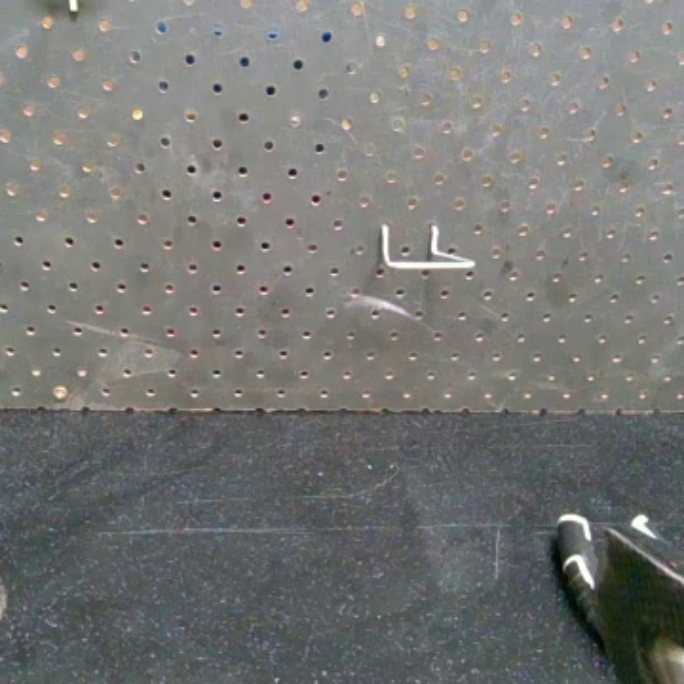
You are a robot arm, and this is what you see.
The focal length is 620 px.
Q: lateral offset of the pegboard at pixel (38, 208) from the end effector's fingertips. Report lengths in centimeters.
left: 14
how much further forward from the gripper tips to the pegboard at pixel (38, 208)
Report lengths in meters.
0.23
